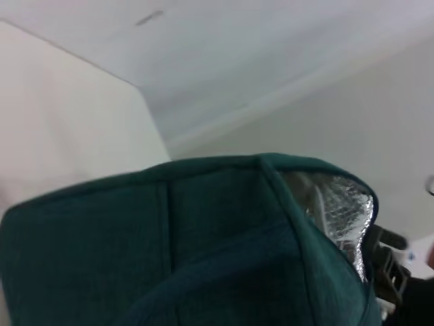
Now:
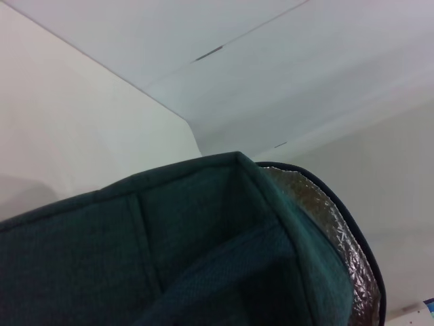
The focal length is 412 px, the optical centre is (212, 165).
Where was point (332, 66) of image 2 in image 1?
[284, 30]
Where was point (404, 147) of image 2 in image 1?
[359, 108]
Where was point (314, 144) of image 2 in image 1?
[272, 106]
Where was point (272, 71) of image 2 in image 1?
[221, 36]
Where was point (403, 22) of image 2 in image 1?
out of view
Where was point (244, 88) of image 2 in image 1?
[194, 54]
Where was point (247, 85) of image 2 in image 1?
[197, 50]
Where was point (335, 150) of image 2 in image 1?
[293, 112]
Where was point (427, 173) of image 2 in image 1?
[381, 133]
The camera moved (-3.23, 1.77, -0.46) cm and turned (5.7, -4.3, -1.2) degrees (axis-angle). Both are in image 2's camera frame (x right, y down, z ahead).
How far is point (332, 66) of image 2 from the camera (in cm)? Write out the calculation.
Match in image 1: (284, 30)
Lens distortion: small
With the camera's turn undone = (284, 30) rotated by (-5.7, 4.3, 1.2) degrees = (316, 74)
Shift in x = 316 − 332 = -16 px
Pixels from centre = 316 − 212 = 104 px
Depth = (focal length × move right − pixels from centre × move ahead) ÷ shift = (412 × (-3.23) − 104 × (-0.46)) ÷ (-16) = (-1330.76 − (-47.84)) ÷ (-16) = -1282.92 ÷ (-16) = 80.2 cm
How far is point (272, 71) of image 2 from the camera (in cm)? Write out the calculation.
Match in image 1: (221, 36)
Lens distortion: small
With the camera's turn undone = (221, 36) rotated by (-5.7, 4.3, 1.2) degrees = (254, 80)
Shift in x = 254 − 272 = -18 px
Pixels from centre = 254 − 212 = 42 px
Depth = (focal length × move right − pixels from centre × move ahead) ÷ shift = (412 × (-3.23) − 42 × (-0.46)) ÷ (-18) = (-1330.76 − (-19.32)) ÷ (-18) = -1311.44 ÷ (-18) = 72.9 cm
